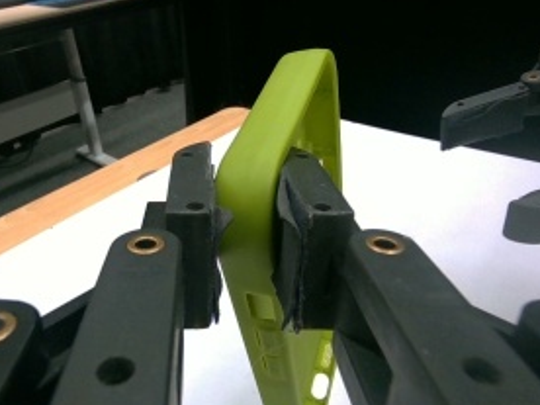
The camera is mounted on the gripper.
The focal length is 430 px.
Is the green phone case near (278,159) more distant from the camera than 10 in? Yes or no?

no

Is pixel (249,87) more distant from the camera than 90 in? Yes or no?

no

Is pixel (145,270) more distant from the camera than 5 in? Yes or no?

no

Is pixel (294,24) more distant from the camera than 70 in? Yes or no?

no

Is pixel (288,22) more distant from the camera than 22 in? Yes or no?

yes

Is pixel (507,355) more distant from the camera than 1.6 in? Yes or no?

yes

